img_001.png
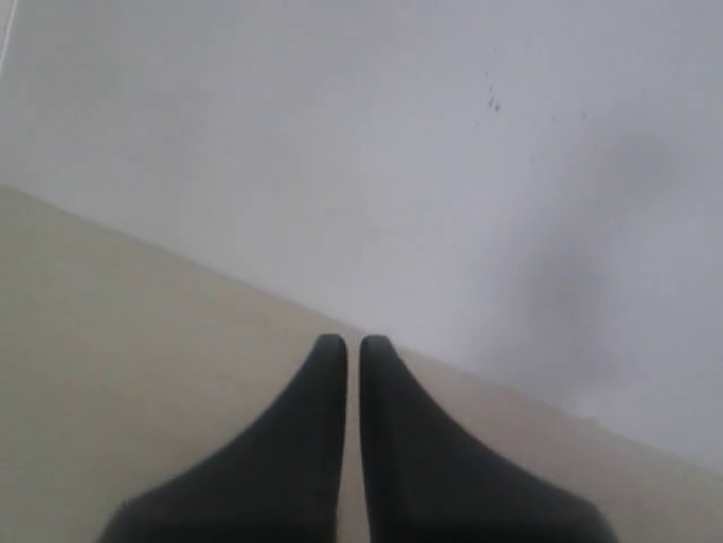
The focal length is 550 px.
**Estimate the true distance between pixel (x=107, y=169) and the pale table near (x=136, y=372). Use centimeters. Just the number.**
27.3

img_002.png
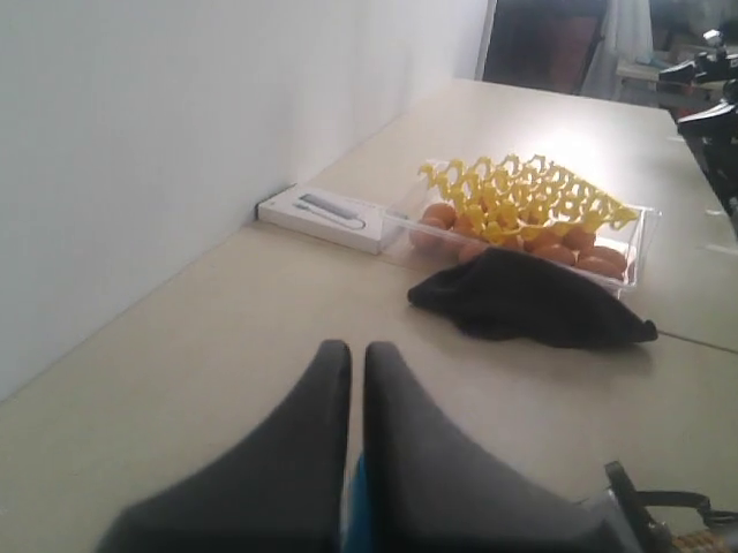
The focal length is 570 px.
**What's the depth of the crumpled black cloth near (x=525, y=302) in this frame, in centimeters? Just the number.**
65.8

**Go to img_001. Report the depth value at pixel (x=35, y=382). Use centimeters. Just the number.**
42.7

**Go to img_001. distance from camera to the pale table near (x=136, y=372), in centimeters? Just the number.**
48.5

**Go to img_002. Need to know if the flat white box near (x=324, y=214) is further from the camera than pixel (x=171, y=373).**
Yep

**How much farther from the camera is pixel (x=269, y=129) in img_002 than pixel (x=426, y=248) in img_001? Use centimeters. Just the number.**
11.8

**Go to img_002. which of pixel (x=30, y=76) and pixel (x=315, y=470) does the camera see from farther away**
pixel (x=30, y=76)

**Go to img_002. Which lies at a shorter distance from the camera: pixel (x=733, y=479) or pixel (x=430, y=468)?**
pixel (x=430, y=468)

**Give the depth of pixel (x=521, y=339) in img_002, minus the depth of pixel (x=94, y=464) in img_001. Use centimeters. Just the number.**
24.0

